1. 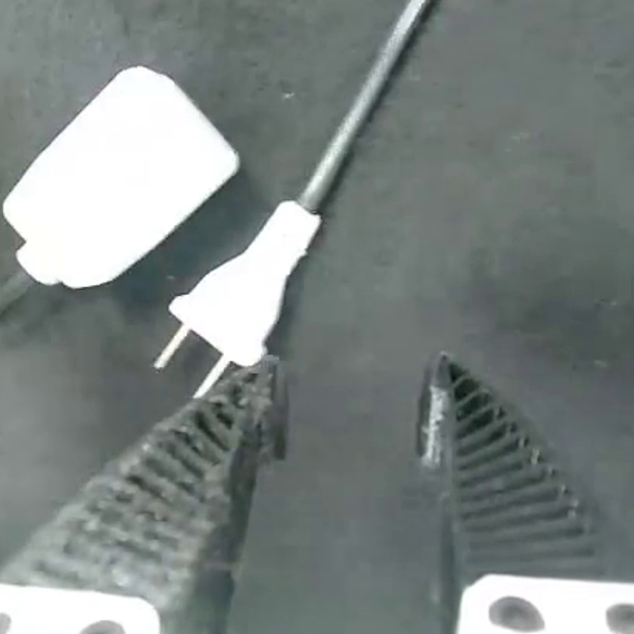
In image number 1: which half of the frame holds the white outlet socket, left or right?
left
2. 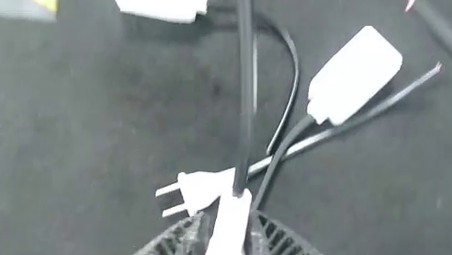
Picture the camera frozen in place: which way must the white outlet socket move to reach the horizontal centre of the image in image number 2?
left
